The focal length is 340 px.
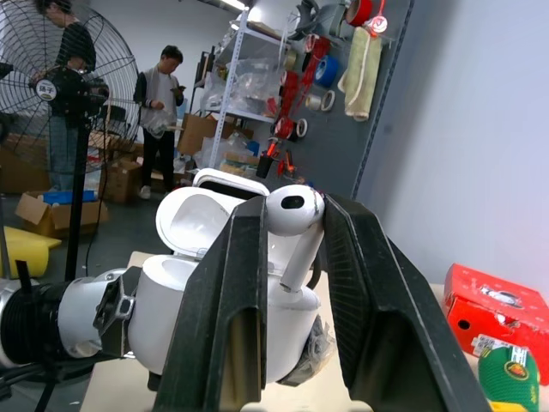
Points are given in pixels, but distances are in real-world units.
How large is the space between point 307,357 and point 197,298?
0.086m

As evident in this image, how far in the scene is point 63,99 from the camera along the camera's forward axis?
37.32 inches

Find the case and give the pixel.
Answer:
(185, 221)

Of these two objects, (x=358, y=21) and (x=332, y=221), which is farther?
(x=358, y=21)

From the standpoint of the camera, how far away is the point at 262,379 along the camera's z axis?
67mm

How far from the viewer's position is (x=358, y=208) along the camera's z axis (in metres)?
0.082

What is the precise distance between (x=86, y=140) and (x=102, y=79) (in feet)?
0.629

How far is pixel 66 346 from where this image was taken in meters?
0.252

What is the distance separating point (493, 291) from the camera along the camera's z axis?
0.650 m

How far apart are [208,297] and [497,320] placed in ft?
2.135

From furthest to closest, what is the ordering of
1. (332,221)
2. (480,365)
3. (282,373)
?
(480,365) → (282,373) → (332,221)

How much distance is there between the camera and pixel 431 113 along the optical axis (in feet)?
3.152

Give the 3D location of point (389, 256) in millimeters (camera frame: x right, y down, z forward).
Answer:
(24, 10, 67)

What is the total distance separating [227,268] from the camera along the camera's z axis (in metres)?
0.066

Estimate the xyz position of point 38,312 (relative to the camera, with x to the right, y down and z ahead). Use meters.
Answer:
(-0.176, 0.081, 0.254)

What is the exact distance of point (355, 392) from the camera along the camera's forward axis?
71mm

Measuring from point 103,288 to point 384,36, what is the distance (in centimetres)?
102.6

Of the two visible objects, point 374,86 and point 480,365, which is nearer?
point 480,365
